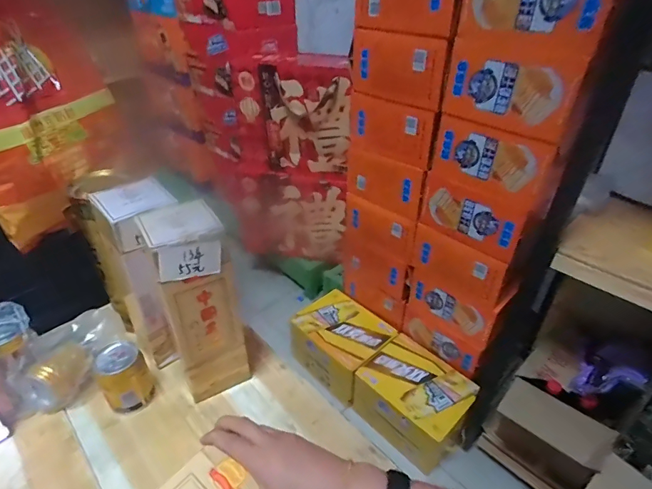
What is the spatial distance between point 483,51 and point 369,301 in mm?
769

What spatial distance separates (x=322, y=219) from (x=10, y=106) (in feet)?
3.188

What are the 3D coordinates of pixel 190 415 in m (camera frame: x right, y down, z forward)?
(-0.196, 0.248, 0.585)

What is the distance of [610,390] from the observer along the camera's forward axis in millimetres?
789

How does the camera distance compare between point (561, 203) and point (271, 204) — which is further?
point (271, 204)

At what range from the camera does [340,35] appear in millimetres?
1348

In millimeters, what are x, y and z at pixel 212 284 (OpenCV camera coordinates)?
(-145, 52, 518)

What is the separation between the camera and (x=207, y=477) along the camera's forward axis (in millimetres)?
431

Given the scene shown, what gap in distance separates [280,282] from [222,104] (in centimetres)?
74.7

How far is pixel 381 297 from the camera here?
48.14 inches

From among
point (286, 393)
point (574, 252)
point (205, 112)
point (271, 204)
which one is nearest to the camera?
point (286, 393)

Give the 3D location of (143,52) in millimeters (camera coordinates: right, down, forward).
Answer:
(-792, -835, 1751)

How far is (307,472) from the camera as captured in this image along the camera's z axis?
1.364 feet

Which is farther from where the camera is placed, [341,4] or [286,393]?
[341,4]

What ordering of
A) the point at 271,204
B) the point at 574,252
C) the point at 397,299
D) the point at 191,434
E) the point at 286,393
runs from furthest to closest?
the point at 271,204 → the point at 397,299 → the point at 574,252 → the point at 286,393 → the point at 191,434

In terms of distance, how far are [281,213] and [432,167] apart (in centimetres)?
71.0

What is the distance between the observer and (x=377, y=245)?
1146 mm

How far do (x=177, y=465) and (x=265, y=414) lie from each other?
0.423ft

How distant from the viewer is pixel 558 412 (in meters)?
0.819

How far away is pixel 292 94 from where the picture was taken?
1164 mm

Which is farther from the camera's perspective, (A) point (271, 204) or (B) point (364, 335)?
(A) point (271, 204)

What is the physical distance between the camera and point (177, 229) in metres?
0.481

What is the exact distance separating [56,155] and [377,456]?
25.65 inches
